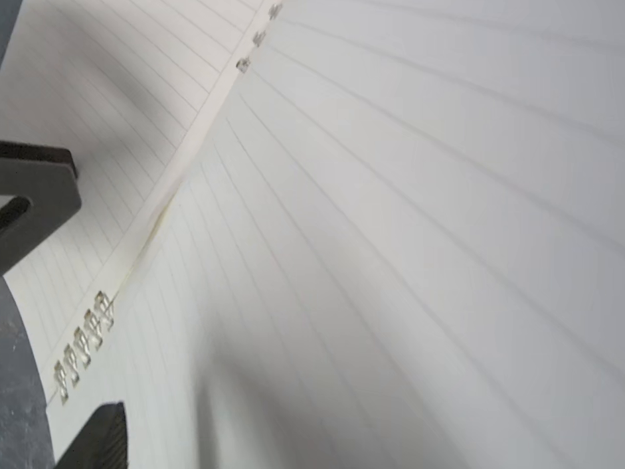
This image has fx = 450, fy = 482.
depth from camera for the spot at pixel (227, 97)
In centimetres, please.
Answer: Approx. 16.0 cm.
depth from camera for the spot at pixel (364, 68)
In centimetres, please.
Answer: Approx. 14.1 cm.
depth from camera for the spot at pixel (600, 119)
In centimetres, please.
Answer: Approx. 12.2 cm.
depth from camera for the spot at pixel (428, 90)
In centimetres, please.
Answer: Approx. 13.4 cm.
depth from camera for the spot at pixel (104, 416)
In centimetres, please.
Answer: Approx. 8.4 cm.
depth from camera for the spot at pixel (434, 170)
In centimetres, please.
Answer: Approx. 13.3 cm.
